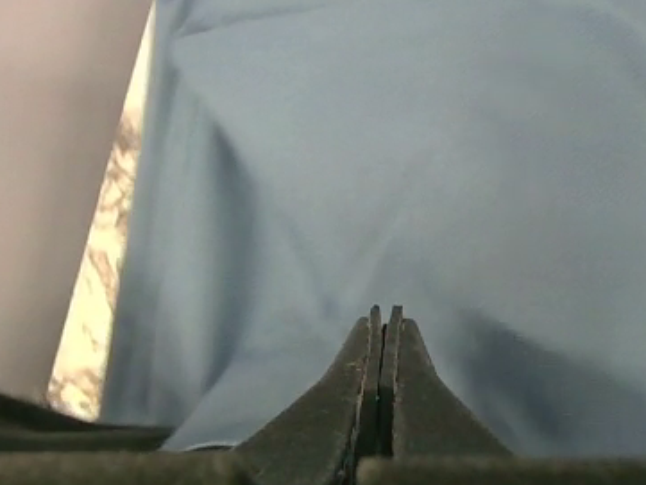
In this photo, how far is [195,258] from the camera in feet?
0.90

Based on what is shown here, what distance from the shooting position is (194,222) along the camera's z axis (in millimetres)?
276

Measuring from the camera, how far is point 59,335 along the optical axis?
59.9 centimetres

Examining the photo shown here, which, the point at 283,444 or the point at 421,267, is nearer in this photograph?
the point at 283,444

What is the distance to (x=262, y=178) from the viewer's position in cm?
25.7

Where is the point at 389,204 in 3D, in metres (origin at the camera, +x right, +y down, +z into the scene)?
(0.021, -0.012, 0.225)

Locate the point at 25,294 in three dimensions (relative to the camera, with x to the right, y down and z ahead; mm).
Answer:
(-223, 39, 564)

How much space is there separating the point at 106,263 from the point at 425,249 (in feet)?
1.14

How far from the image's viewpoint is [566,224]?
0.632 ft

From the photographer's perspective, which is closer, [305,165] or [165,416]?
[305,165]

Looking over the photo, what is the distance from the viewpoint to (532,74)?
206 millimetres

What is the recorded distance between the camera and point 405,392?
99mm

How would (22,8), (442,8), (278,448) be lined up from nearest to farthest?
(278,448), (442,8), (22,8)

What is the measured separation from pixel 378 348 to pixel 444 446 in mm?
44

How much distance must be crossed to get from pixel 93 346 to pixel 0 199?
0.12 m

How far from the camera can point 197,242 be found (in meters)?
0.28

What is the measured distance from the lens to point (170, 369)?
0.913ft

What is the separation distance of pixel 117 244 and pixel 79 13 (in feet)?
0.50

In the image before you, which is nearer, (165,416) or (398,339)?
(398,339)

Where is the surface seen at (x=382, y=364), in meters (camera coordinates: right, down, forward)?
(0.010, 0.020, 0.114)

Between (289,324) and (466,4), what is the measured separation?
0.405 feet

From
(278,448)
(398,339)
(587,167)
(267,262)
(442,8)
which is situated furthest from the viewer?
(267,262)

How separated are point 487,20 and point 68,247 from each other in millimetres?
427
